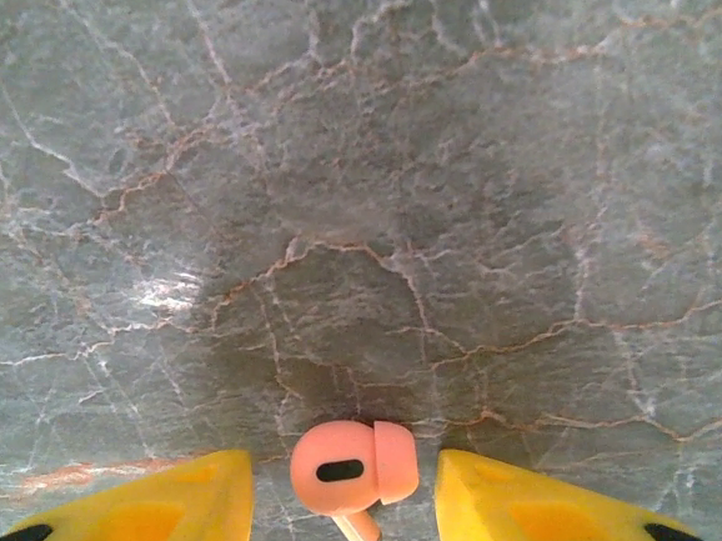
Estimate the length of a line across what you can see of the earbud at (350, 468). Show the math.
Real size ≈ 1.9 cm
Opposite edges: (303, 436), (397, 500)
Size in the image = √((397 - 303)² + (500 - 436)²) = 114 px
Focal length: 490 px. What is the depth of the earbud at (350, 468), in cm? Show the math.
Depth = focal length · real size / size in the image = 490 · 1.9 / 114 = 8.2 cm
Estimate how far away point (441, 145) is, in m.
0.065
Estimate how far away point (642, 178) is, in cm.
6.4
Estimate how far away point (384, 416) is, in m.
0.087
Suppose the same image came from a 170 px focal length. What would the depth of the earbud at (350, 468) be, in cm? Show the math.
Depth = focal length · real size / size in the image = 170 · 1.9 / 114 = 2.8 cm
